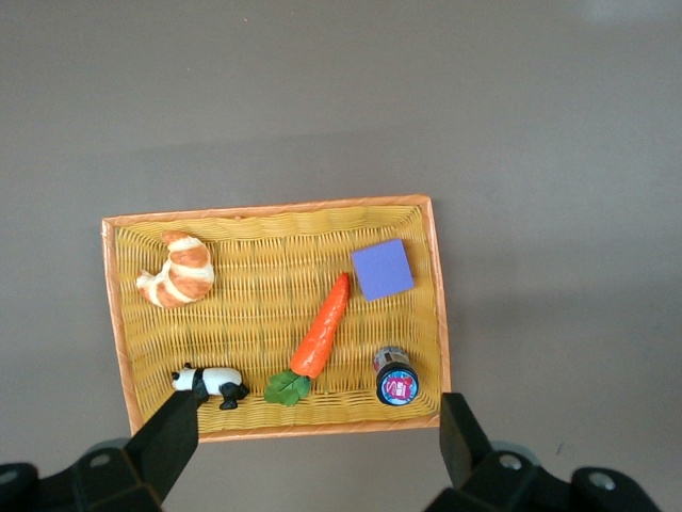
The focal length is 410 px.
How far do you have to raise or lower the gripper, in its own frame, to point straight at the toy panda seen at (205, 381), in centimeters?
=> You'd move 12.6 centimeters down.
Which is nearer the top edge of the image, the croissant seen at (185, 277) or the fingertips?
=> The croissant seen at (185, 277) is nearer the top of the image than the fingertips.
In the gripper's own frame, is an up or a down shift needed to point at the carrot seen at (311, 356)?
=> It's down.
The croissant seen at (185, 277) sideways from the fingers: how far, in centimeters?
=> That's 18.4 centimeters left.
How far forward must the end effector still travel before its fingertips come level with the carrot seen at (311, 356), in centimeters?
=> The carrot seen at (311, 356): 35.0 centimeters.
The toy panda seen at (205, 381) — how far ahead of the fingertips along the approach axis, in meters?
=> The toy panda seen at (205, 381): 0.358 meters.
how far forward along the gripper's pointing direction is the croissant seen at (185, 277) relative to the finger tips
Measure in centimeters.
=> Around 34.2 centimeters to go.
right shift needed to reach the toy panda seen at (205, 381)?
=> no
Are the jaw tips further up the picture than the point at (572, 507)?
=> Yes.
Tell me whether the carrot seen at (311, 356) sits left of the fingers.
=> yes
